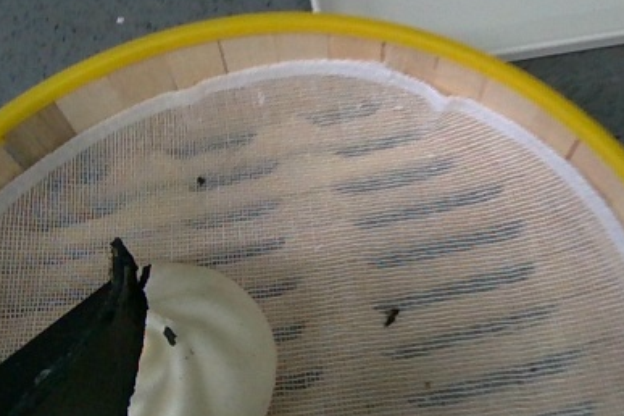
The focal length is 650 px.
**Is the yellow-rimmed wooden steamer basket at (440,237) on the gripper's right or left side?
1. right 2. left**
1

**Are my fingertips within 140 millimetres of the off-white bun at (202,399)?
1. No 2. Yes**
2

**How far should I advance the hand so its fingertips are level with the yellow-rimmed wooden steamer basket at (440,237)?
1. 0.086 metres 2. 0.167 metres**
1

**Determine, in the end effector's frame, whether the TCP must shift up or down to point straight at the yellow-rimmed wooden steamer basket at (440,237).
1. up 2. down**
2

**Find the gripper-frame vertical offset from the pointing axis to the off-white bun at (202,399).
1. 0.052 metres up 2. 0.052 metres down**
2

